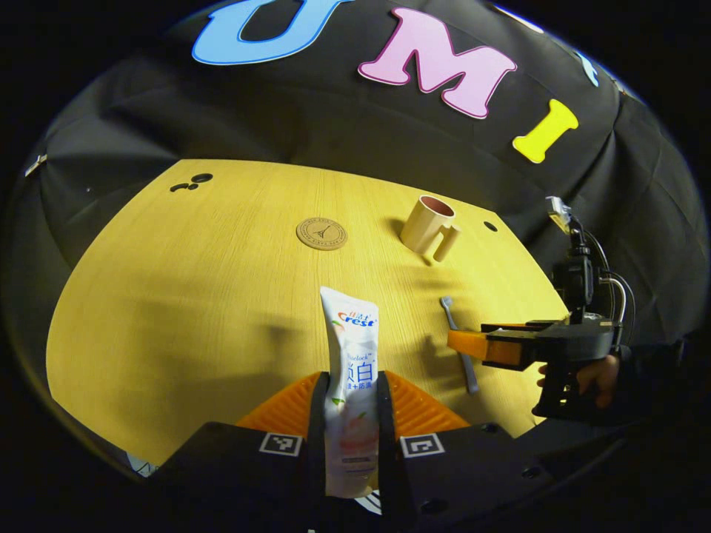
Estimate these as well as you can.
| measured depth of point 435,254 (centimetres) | 40.7 |
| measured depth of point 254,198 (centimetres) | 43.3 |
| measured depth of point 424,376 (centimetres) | 26.3 |
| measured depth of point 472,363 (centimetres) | 29.0 |
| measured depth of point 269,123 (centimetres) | 44.7 |
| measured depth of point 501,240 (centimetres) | 61.8 |
